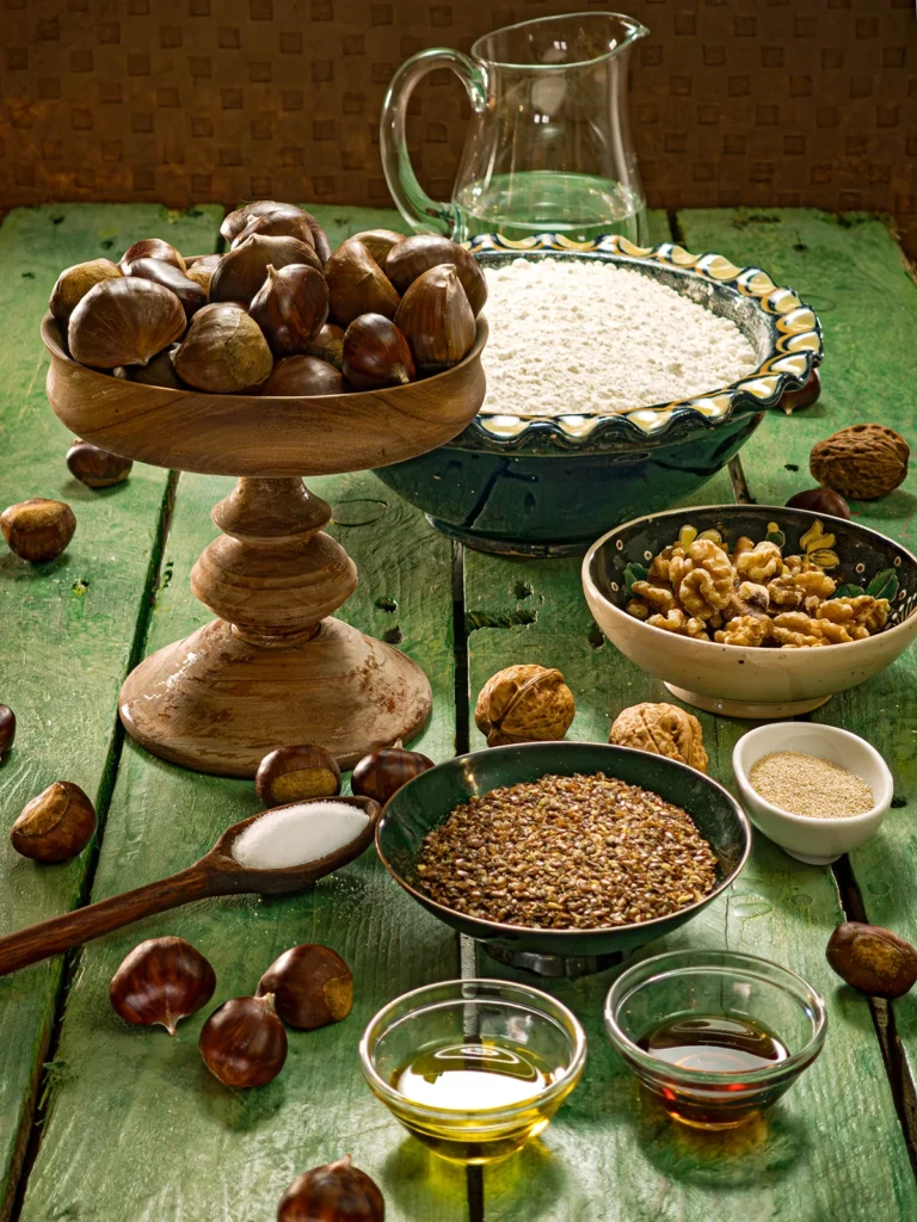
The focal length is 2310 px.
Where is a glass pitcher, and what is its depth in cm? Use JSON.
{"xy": [530, 135], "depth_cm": 129.7}
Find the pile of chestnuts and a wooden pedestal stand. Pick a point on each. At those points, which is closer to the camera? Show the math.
Pile of chestnuts: pixel (274, 309), depth ~ 87.1 cm
Wooden pedestal stand: pixel (269, 560), depth ~ 95.9 cm
Compare the depths: 87.1 < 95.9
Answer: pile of chestnuts
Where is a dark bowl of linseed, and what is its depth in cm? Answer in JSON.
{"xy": [562, 849], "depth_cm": 85.8}
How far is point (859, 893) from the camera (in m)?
0.891
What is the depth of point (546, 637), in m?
1.056
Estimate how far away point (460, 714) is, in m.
1.001
